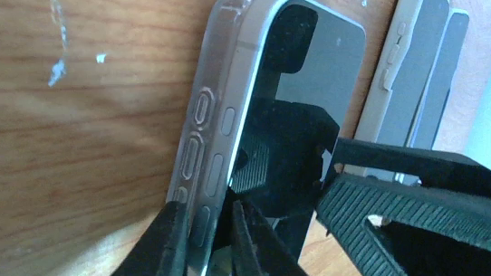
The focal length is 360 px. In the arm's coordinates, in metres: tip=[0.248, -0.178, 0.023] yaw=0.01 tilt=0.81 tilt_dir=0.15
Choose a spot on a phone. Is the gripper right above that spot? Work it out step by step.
Phone: pixel (281, 56)
Spot straight below the gripper: (209, 223)
Error right in the picture ≈ 0.019 m
Error up in the picture ≈ 0.043 m
Picture right, in the arm's axes = (cos(yaw), sin(yaw)) = (cos(0.01), sin(0.01)) = (1.000, 0.010)
Picture up, in the arm's axes = (-sin(yaw), cos(yaw)) = (-0.010, 1.000)
Move = error right * picture right + error up * picture up = 0.019 * (1.000, 0.010) + 0.043 * (-0.010, 1.000) = (0.019, 0.043) m
Goal = tip + move = (0.248, -0.178) + (0.019, 0.043) = (0.267, -0.135) m
Distance to move = sqrt(0.019^2 + 0.043^2) = 0.047 m
Lined up (within 0.02 m)? 0.047 >= 0.02, so no
